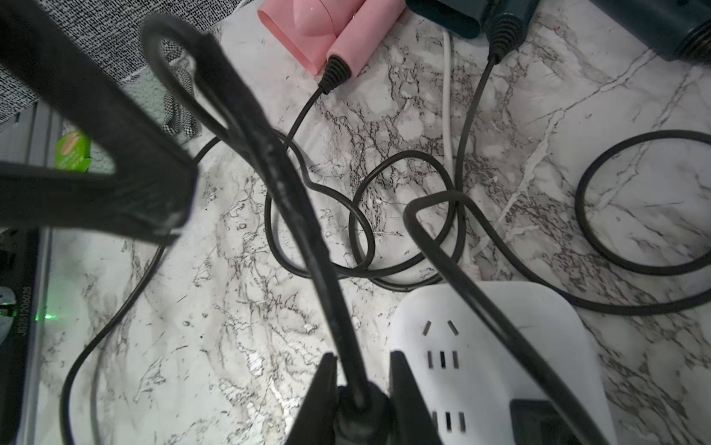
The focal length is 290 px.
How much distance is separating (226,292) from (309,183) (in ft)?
0.342

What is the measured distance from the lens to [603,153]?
18.4 centimetres

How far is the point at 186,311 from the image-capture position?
0.784ft

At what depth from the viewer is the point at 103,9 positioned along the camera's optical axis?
1.260ft

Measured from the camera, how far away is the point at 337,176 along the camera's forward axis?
0.244m

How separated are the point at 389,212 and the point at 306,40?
17.8 cm

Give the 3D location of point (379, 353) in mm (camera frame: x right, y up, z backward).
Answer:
(16, -78, -188)

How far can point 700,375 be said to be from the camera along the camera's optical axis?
0.468ft

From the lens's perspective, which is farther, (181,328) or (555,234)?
(181,328)

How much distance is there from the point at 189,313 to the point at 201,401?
0.200ft

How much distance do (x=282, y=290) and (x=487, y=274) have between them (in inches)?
5.78

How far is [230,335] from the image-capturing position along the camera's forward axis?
22.2 centimetres

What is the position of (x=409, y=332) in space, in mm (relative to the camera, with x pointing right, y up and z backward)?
(30, -56, -160)

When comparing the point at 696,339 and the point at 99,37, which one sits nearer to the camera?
the point at 696,339

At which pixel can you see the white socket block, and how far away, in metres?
(553, 328), 0.142 metres

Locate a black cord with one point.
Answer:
[333,315]

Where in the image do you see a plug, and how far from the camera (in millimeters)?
[362,412], 76 millimeters

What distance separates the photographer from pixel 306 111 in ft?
0.838

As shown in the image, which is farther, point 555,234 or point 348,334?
point 555,234

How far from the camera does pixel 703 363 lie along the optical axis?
0.471ft
